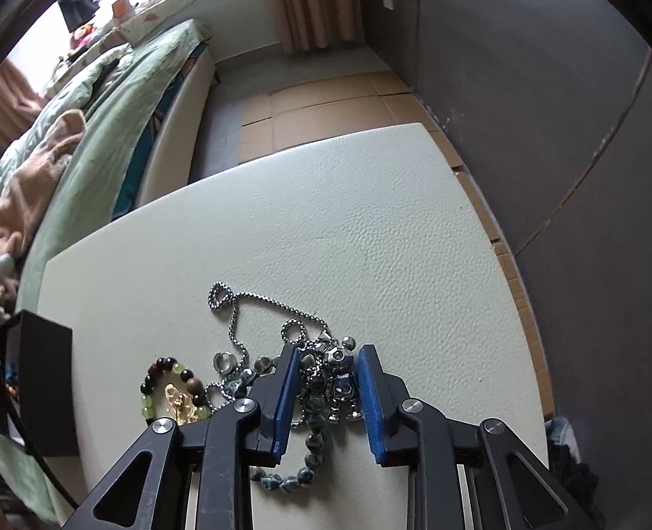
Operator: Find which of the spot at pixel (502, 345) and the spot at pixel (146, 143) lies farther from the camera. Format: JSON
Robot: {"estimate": "spot at pixel (146, 143)"}
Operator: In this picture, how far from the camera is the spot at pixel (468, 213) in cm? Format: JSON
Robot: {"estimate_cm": 14.3}
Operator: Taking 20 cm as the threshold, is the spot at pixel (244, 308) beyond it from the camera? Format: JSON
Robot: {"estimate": false}
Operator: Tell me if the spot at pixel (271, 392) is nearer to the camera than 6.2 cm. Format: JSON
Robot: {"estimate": false}
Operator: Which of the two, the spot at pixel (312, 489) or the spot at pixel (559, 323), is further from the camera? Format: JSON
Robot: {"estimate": "spot at pixel (559, 323)"}
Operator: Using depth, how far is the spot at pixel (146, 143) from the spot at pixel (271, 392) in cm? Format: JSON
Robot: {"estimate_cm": 68.9}
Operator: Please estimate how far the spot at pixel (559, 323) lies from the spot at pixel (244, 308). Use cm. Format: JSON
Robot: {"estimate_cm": 60.2}
